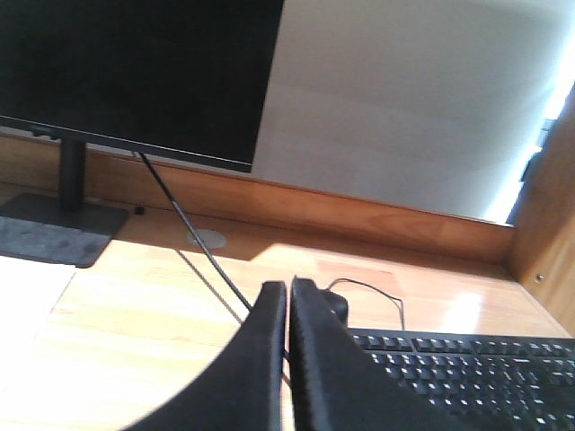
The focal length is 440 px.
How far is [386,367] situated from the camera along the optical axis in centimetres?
49.0

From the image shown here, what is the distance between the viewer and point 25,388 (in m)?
0.38

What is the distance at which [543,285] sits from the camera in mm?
779

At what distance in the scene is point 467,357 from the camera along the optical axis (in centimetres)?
53.4

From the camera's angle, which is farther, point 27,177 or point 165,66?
point 27,177

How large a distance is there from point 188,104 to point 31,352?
32.8 centimetres

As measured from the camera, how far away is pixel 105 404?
391 mm

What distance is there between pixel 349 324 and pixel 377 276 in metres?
0.16

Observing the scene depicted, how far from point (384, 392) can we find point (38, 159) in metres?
0.81

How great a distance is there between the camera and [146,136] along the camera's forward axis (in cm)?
57.5

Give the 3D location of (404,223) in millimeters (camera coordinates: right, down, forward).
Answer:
(230, 44, 861)

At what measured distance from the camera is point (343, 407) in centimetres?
6.2

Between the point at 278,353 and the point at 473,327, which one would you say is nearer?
the point at 278,353

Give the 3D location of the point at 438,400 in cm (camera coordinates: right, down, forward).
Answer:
(15.9, 20.9, 46.4)

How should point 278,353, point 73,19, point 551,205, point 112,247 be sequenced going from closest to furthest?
point 278,353 < point 73,19 < point 112,247 < point 551,205

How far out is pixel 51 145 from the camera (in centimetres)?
74.2

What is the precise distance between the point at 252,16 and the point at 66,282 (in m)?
0.40

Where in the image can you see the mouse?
[335, 308]
